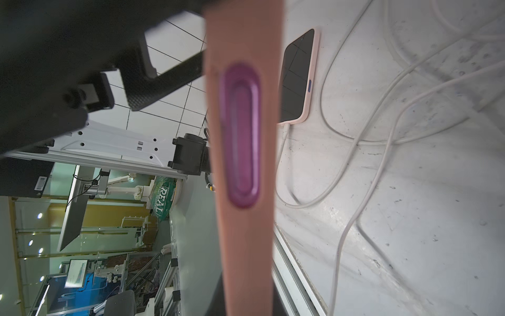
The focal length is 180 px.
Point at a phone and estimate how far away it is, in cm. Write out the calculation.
Pixel: (300, 53)
Opposite edges: (290, 123), (303, 34)
Apparent size = √((303 − 290)² + (123 − 34)²) = 90 px
Physical size ≈ 15.2 cm
Depth = focal length × physical size / apparent size = 180 × 15.2 / 90 = 30.4 cm
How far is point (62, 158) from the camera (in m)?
0.57
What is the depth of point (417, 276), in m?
0.15
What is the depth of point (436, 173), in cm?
15.5
